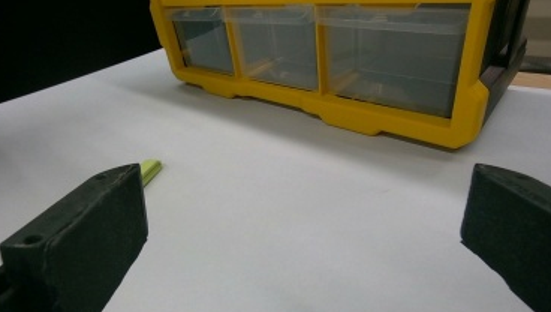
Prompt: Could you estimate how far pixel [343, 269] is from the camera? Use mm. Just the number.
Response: 177

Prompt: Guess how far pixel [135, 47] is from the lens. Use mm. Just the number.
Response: 1044

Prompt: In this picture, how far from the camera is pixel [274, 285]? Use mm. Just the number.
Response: 175

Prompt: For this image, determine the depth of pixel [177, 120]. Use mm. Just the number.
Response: 371

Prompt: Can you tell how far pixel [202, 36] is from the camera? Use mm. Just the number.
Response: 407

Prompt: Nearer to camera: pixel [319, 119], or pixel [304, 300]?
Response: pixel [304, 300]

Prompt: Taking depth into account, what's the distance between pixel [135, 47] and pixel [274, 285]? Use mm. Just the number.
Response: 1067

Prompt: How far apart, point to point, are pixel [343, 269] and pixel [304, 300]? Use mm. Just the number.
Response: 28

